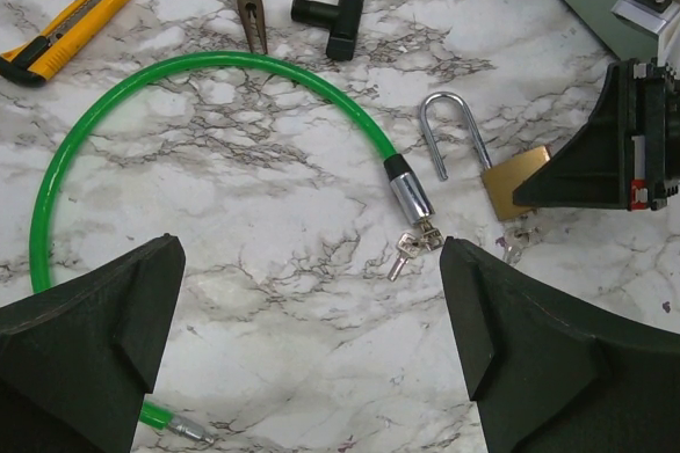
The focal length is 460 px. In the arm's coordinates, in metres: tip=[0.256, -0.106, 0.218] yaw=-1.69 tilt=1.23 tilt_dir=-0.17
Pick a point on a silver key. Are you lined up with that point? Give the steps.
Silver key: pixel (410, 247)
Spot straight below the gripper: (287, 310)
Offset right in the picture ≈ 0.097 m
Offset up in the picture ≈ 0.050 m
Picture right, in the arm's axes = (cos(yaw), sin(yaw)) = (cos(-1.69), sin(-1.69)) = (-0.119, -0.993)
Picture up, in the arm's axes = (-sin(yaw), cos(yaw)) = (0.993, -0.119)
Move = offset right × picture right + offset up × picture up = 0.097 × (-0.119, -0.993) + 0.050 × (0.993, -0.119) = (0.038, -0.102) m
New position = tip + move = (0.256, -0.106) + (0.038, -0.102) = (0.294, -0.208) m
Length of the move = √(0.038² + (-0.102)²) = 0.109 m
Lined up (within 0.02 m)? 0.109 ≥ 0.02, so no
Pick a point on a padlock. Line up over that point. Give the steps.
Padlock: pixel (503, 177)
Spot straight below the gripper: (287, 310)
Offset right in the picture ≈ 0.174 m
Offset up in the picture ≈ 0.106 m
Picture right, in the arm's axes = (cos(yaw), sin(yaw)) = (cos(-1.69), sin(-1.69)) = (-0.119, -0.993)
Picture up, in the arm's axes = (-sin(yaw), cos(yaw)) = (0.993, -0.119)
Move = offset right × picture right + offset up × picture up = 0.174 × (-0.119, -0.993) + 0.106 × (0.993, -0.119) = (0.085, -0.185) m
New position = tip + move = (0.256, -0.106) + (0.085, -0.185) = (0.341, -0.291) m
Length of the move = √(0.085² + (-0.185)²) = 0.204 m
Lined up before the move (within 0.02 m)? 0.204 ≥ 0.02, so no
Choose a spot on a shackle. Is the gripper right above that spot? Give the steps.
Shackle: pixel (435, 96)
Spot straight below the gripper: (287, 310)
Offset right in the picture ≈ 0.127 m
Offset up in the picture ≈ 0.188 m
Picture right, in the arm's axes = (cos(yaw), sin(yaw)) = (cos(-1.69), sin(-1.69)) = (-0.119, -0.993)
Picture up, in the arm's axes = (-sin(yaw), cos(yaw)) = (0.993, -0.119)
Move = offset right × picture right + offset up × picture up = 0.127 × (-0.119, -0.993) + 0.188 × (0.993, -0.119) = (0.172, -0.148) m
New position = tip + move = (0.256, -0.106) + (0.172, -0.148) = (0.428, -0.254) m
Length of the move = √(0.172² + (-0.148)²) = 0.227 m
Lined up (within 0.02 m)? 0.227 ≥ 0.02, so no
